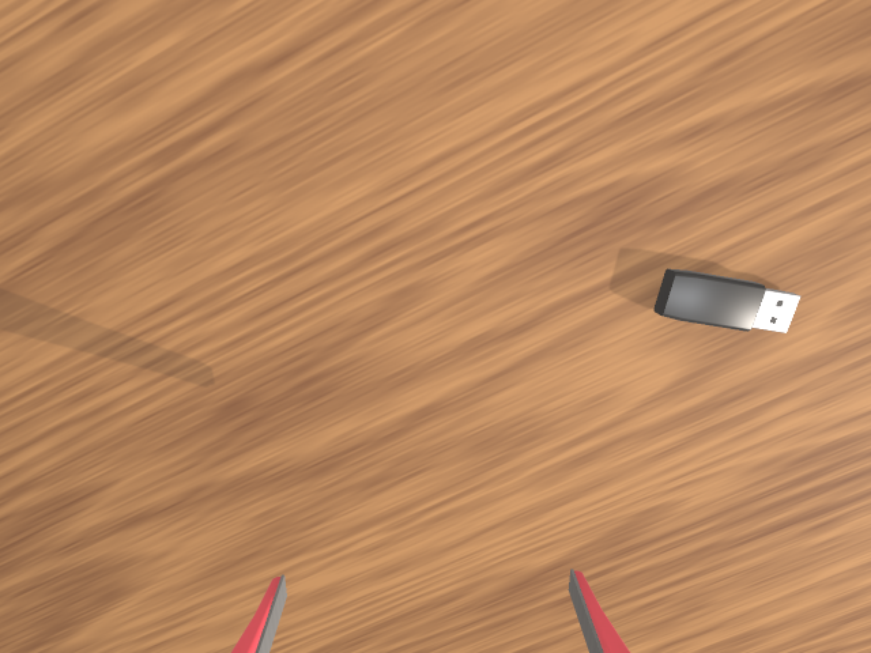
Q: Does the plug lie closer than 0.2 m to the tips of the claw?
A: yep
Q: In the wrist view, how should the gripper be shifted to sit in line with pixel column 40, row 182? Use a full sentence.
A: To center pixel column 40, row 182 on the tool axis, the gripper moves 0.108 m left and 0.098 m up.
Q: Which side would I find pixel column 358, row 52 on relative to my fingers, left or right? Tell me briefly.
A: Measured against the claw, pixel column 358, row 52 lies left.
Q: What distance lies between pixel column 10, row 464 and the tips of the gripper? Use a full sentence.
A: Distance from the claw tips to pixel column 10, row 464 is estimated at 0.145 m.
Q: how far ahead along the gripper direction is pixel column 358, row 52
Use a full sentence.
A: In the gripper's forward direction, the gap from the tips to pixel column 358, row 52 measures 0.046 m.
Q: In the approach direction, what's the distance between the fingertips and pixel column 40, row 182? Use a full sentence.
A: The fingertips would draw even with pixel column 40, row 182 after a forward move of 0.045 m.
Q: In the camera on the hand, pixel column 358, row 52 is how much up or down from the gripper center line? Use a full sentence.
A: In the gripper frame, the vertical correction needed to align with pixel column 358, row 52 is 0.131 m up.
